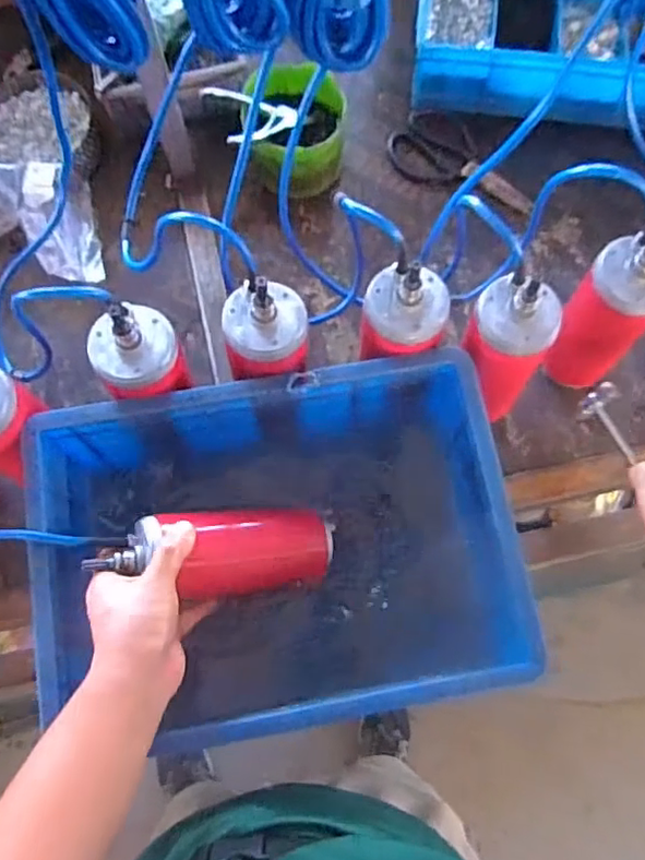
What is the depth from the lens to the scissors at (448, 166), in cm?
78.5
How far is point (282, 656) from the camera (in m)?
0.533
